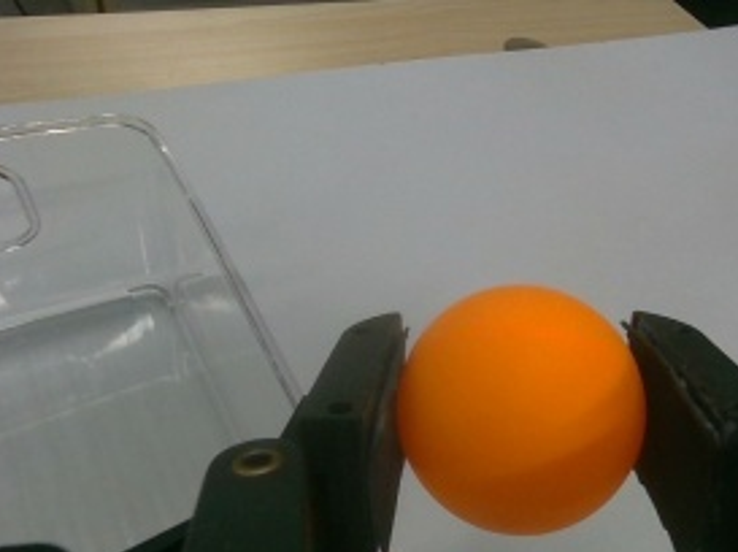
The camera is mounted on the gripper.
Question: Looking at the picture, what's the actual width of the small round orange plastic ball located at (520, 401)? Tell me briefly.
Answer: Around 3.4 centimetres, I'd say.

Question: what depth is the small round orange plastic ball located at (520, 401) at
Tell me briefly.
Answer: The camera is 7.0 centimetres from the small round orange plastic ball located at (520, 401).

